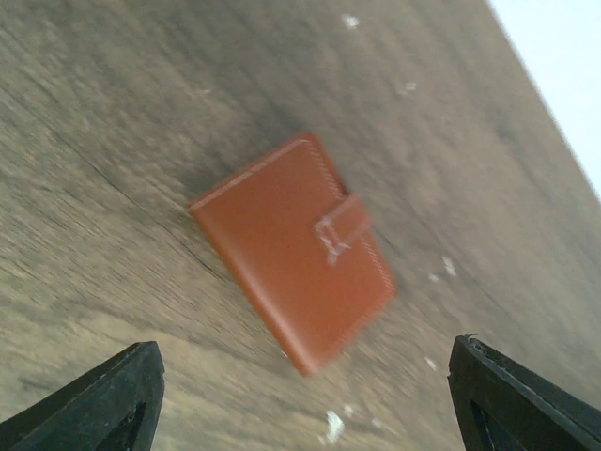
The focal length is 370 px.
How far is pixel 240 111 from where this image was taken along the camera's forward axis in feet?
0.63

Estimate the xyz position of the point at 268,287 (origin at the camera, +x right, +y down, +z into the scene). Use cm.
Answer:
(-1.7, 2.8, 17.5)

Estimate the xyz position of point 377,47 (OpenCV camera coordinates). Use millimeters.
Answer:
(51, -125, 252)

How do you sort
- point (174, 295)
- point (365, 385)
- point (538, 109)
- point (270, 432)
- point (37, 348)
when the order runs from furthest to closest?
point (538, 109) > point (365, 385) > point (270, 432) > point (174, 295) > point (37, 348)

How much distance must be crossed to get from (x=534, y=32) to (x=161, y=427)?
0.43 m

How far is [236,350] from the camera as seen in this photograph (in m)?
0.18

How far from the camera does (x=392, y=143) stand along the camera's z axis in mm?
251

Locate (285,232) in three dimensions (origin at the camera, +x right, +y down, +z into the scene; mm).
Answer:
(-9, 2, 179)

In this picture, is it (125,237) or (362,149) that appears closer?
(125,237)

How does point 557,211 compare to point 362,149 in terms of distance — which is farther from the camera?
point 557,211

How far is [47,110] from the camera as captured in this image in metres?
0.15

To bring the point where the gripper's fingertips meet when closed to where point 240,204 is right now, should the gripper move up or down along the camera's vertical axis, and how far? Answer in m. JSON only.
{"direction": "up", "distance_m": 0.046}

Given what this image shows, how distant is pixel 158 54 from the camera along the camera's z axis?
6.74 inches

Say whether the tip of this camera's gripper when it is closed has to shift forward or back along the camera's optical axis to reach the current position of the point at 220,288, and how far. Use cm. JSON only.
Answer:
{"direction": "forward", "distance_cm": 8.4}

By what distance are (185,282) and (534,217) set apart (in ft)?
1.09

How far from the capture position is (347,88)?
23.3 centimetres

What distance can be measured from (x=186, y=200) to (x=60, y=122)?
59mm

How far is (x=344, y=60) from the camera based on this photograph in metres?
0.23

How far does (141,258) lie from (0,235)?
1.96 inches

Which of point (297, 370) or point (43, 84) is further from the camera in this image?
point (297, 370)

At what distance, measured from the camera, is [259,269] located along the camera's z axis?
0.568ft

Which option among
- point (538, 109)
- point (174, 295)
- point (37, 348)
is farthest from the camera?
point (538, 109)

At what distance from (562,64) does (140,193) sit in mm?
397

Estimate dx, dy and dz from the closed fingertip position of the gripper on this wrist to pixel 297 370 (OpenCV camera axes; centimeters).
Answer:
(-0.4, 4.2, 10.3)

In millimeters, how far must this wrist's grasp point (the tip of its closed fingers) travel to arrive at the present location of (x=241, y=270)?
82

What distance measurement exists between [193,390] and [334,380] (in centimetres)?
8.1

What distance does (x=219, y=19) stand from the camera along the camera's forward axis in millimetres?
189
